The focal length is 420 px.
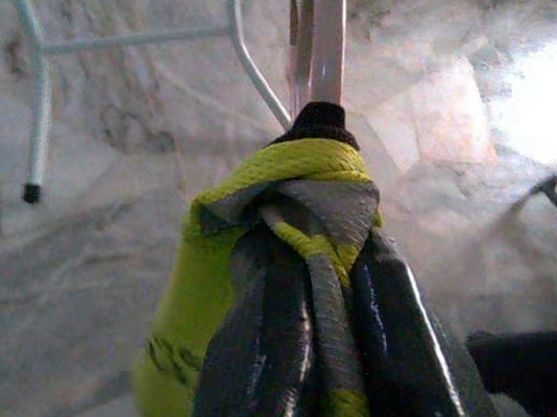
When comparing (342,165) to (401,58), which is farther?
(401,58)

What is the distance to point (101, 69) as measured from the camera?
2.844ft

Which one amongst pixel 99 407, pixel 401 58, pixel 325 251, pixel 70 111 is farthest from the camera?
pixel 401 58

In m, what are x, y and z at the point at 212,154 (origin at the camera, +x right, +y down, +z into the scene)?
(-0.130, -0.106, 0.837)

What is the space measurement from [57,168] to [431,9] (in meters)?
1.02

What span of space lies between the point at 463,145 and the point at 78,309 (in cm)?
87.3

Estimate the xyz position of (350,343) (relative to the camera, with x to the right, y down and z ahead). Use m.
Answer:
(0.010, 0.019, 0.058)

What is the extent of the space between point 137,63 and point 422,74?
676 millimetres

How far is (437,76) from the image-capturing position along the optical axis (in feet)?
3.46

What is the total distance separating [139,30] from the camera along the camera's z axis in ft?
3.04

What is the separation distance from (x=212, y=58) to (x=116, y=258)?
484 millimetres

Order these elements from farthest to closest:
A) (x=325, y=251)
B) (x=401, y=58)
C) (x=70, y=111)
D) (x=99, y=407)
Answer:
(x=401, y=58), (x=70, y=111), (x=99, y=407), (x=325, y=251)

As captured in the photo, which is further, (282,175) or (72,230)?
(72,230)

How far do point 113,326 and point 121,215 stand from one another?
19.4 cm

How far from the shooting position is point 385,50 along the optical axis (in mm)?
1053

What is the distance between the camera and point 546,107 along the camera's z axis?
1.09m

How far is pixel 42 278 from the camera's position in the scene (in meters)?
0.68

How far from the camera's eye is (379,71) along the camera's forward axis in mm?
1020

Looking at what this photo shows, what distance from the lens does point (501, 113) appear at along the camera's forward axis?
3.446 feet

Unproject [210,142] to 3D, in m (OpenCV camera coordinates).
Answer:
(-0.136, -0.132, 0.847)

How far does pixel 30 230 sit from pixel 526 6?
143.3 cm

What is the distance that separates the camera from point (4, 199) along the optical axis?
2.368 feet

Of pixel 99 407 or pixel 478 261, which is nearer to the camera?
pixel 99 407
